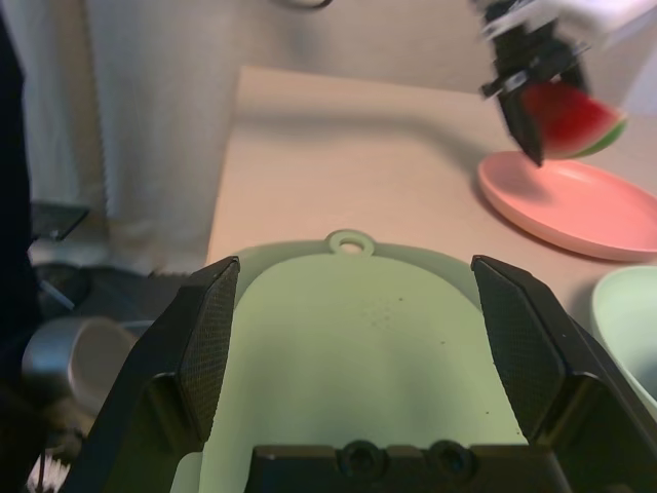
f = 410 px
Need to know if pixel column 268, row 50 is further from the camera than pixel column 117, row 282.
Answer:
No.
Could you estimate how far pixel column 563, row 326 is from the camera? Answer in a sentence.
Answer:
The depth of pixel column 563, row 326 is 8.8 centimeters.
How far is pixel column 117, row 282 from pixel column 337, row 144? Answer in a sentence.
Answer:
The direct distance between pixel column 117, row 282 and pixel column 337, row 144 works out to 97.1 centimeters.
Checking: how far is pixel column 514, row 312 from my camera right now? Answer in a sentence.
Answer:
The distance from the camera to pixel column 514, row 312 comes out to 10.0 centimeters.
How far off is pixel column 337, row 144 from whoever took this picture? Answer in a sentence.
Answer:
From the viewpoint of this photo, pixel column 337, row 144 is 45.1 centimeters away.
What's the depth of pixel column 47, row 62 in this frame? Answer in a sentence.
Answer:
The estimated depth of pixel column 47, row 62 from the camera is 84.2 centimeters.
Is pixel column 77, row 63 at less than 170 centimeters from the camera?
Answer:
Yes.
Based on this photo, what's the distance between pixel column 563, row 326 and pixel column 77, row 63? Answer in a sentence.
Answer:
A straight line from pixel column 563, row 326 to pixel column 77, row 63 would be 104.0 centimeters long.
